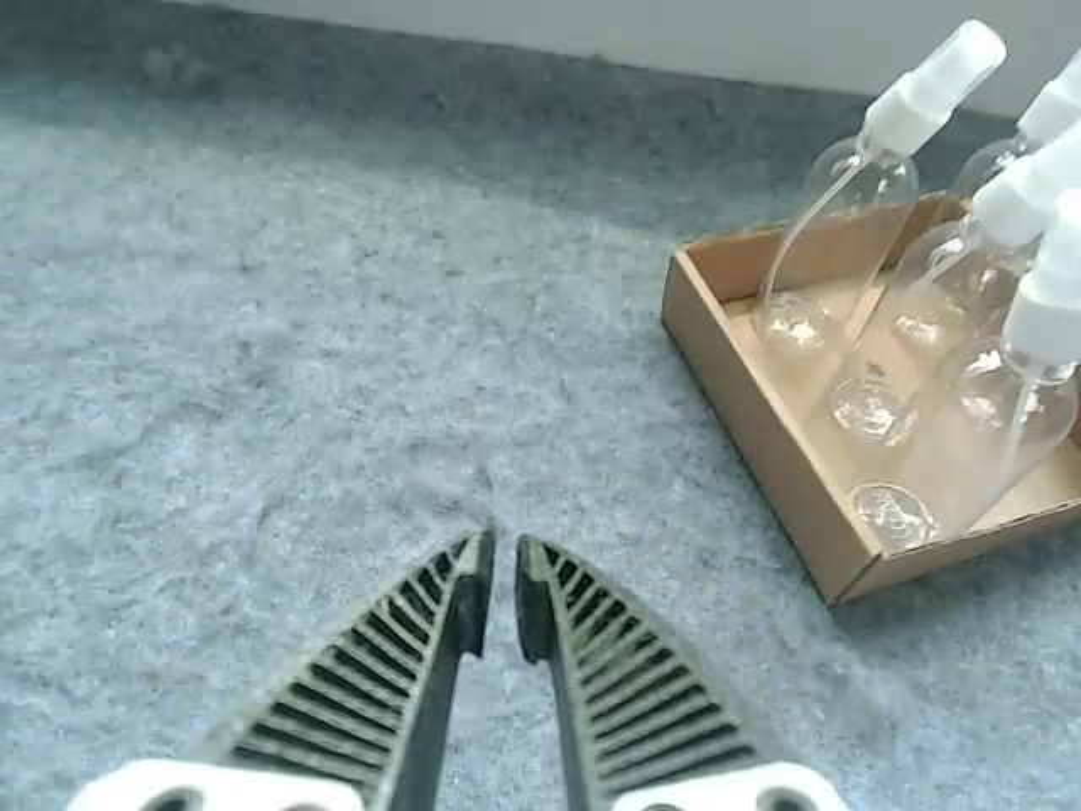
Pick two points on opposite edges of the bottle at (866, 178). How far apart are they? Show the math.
Physical size ≈ 3.9 cm
Edges: (823, 152), (913, 206)
Size in the image = √((913 − 823)² + (206 − 152)²) = 105 px
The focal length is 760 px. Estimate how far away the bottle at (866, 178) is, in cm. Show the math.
Depth = focal length × physical size / size in the image = 760 × 3.9 / 105 = 28.2 cm
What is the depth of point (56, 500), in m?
0.278
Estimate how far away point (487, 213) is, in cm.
39.3
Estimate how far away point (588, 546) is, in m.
0.285
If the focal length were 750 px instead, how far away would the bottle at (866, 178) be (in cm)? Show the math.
Depth = focal length × physical size / size in the image = 750 × 3.9 / 105 = 27.9 cm
